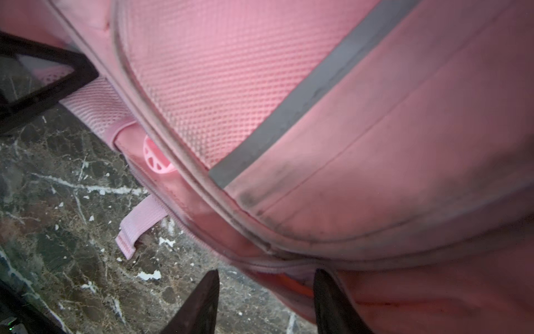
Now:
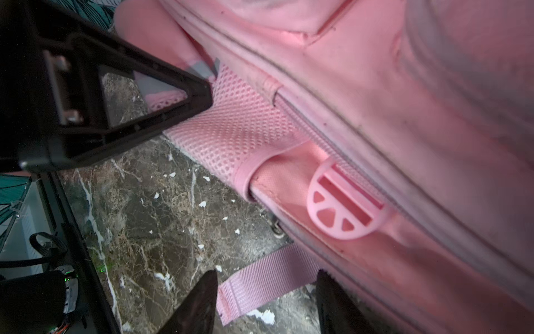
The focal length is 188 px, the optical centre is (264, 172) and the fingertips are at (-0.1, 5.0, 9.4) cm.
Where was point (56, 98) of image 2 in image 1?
out of view
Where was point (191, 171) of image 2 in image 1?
[73, 196]
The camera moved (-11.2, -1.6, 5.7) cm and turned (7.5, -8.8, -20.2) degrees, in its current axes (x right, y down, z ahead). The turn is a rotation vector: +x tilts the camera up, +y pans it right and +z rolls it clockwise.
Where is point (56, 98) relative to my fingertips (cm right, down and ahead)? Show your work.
In image 1: out of view, so can't triangulate
Estimated depth ≈ 7.8 cm
Right of the camera ≈ -8.7 cm
Down from the camera ≈ -2.9 cm
Offset = (right, down, depth) - fingertips = (-8.7, -2.9, 7.8) - (-0.1, 5.0, 9.4) = (-8.6, -7.9, -1.6) cm
Between the fingers? no
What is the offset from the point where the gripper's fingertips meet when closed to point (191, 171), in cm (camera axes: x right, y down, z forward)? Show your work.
In image 1: (73, 196)
Lens distortion: small
Without the rotation = (73, 196) rotated by (-7.5, 8.8, 20.2) degrees = (122, 161)
Shift in x = 122 - 191 = -69 px
Pixels from centre = 122 - 264 = -142 px
Depth = (focal length · move right - pixels from centre · move ahead) / shift = (188 · (-11.2) - (-142) · 5.7) / (-69) = (-2105.6 - (-809.4)) / (-69) = -1296.2 / (-69) = 18.8 cm
Right of the camera = (x - centre x) · depth / focal length = (191 - 264) · 18.8 / 188 = -7.3 cm
Down from the camera = (y - centre y) · depth / focal length = (171 - 172) · 18.8 / 188 = -0.1 cm
Offset = (right, down, depth) - fingertips = (-7.3, -0.1, 18.8) - (-0.1, 5.0, 9.4) = (-7.2, -5.1, 9.4) cm
Between the fingers? no
